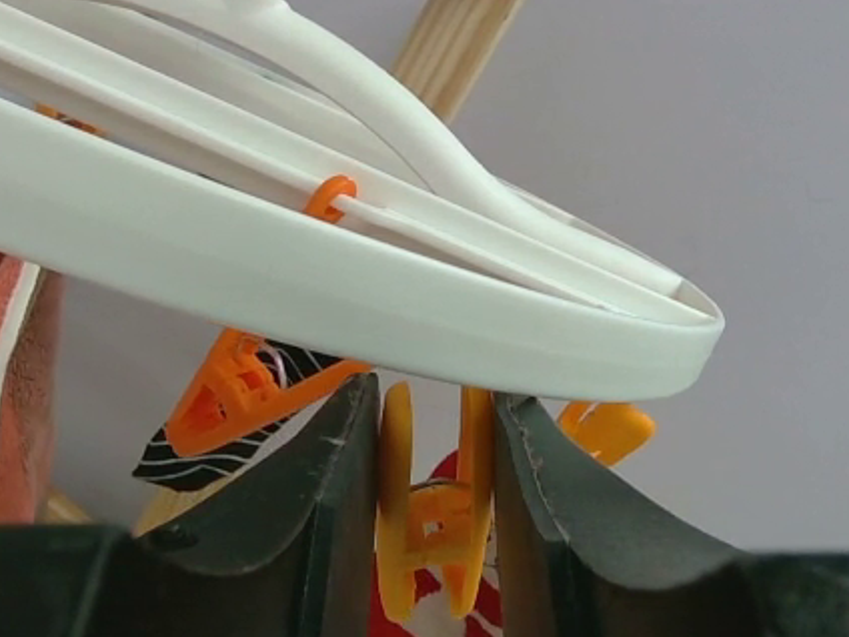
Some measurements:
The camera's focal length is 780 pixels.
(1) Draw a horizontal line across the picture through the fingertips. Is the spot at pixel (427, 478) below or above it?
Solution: below
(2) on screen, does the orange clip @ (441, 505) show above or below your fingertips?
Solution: below
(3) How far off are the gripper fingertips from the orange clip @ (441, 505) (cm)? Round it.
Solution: ~2 cm
